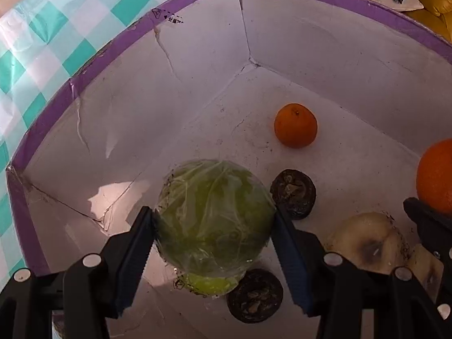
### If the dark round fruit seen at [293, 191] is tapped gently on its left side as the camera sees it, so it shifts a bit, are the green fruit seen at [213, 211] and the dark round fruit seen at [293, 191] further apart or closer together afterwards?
Further apart

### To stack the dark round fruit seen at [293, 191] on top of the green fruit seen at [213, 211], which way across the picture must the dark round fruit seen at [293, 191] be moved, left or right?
Left

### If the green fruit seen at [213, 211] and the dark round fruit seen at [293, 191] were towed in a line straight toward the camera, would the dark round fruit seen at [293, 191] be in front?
No

